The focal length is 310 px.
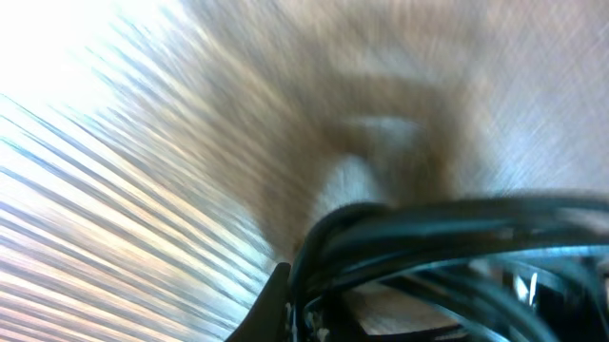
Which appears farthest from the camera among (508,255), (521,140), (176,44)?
(508,255)

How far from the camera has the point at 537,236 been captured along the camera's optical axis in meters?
0.112

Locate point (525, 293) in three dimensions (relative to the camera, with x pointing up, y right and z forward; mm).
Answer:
(-52, 95, 131)

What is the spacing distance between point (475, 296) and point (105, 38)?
0.153m

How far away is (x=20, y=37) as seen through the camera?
6.0cm

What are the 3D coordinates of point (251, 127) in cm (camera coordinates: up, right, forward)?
(1.1, -1.3, 7.7)

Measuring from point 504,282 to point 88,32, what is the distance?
0.527ft

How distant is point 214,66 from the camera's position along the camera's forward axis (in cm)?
6.8

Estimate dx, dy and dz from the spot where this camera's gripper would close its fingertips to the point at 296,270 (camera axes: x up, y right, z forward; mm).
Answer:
(2, -2, 3)

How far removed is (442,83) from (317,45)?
3.4 cm

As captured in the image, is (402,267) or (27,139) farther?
(402,267)

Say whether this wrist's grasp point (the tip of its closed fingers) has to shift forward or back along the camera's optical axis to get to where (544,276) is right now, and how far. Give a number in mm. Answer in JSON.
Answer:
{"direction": "forward", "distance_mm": 31}

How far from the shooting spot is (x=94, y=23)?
61 mm

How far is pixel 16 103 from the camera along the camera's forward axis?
2.62 inches

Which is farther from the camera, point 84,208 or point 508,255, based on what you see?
point 508,255

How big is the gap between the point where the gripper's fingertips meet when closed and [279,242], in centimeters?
1.4

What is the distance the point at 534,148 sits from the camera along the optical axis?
9.3 cm

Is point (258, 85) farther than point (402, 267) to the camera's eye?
No

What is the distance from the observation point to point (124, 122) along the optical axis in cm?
7.2

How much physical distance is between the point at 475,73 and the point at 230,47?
60 mm

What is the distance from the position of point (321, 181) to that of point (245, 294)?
0.052 metres

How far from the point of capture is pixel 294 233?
0.318 ft

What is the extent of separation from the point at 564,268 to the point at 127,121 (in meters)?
0.163

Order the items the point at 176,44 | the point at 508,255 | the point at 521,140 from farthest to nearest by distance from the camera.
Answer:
the point at 508,255 > the point at 521,140 > the point at 176,44

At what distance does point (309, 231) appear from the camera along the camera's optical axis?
0.098 metres

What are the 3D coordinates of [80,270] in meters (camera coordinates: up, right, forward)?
(-0.030, -0.068, 0.093)

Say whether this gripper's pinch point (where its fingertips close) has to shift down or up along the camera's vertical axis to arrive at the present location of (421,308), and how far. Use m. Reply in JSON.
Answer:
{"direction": "down", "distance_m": 0.024}
